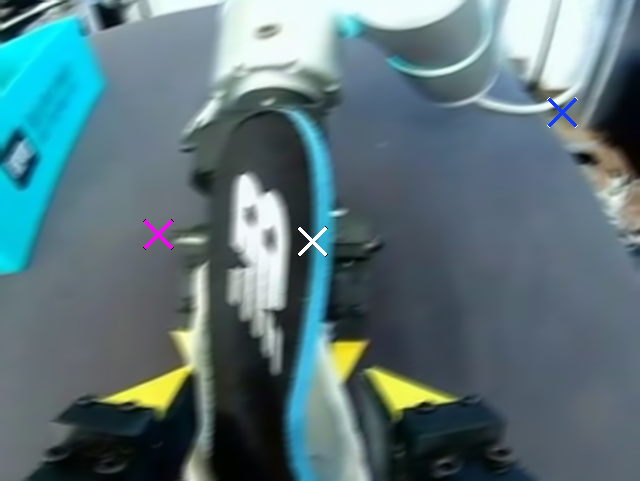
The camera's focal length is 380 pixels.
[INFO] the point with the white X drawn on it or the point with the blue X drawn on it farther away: The point with the blue X drawn on it.
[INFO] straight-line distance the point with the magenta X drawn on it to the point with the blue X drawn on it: 2.03 m.
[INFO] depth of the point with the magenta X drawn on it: 0.33 m.
